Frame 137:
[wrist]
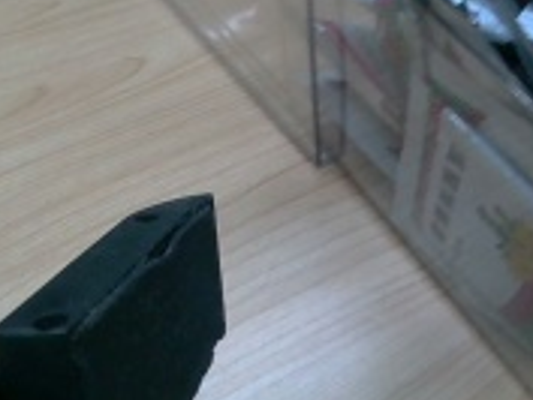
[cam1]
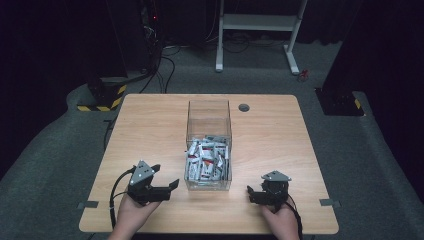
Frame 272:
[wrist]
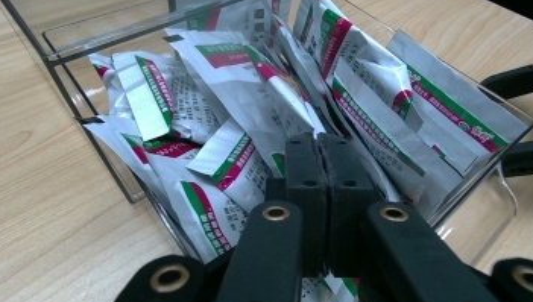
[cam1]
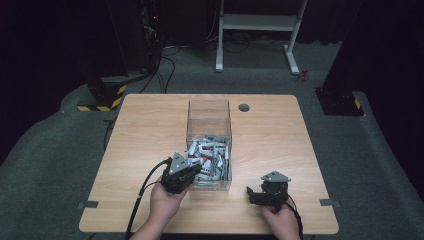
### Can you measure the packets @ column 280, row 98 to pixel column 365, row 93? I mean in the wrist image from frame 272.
Taking depth into account, the packets @ column 280, row 98 and pixel column 365, row 93 are 3.5 centimeters apart.

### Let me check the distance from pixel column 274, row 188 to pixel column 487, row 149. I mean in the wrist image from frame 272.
The Euclidean distance from pixel column 274, row 188 to pixel column 487, row 149 measures 10.2 centimeters.

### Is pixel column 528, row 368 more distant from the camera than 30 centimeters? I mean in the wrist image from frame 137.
No.

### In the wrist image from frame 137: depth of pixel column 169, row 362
The range from the camera to pixel column 169, row 362 is 8.5 centimeters.

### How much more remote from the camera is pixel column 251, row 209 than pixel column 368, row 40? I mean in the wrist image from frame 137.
The distance from the camera to pixel column 251, row 209 exceeds that to pixel column 368, row 40 by 6.0 centimeters.

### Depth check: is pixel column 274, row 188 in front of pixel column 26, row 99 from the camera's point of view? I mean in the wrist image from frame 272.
Yes.

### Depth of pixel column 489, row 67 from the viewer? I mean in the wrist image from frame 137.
The camera's distance to pixel column 489, row 67 comes out to 14.3 centimeters.

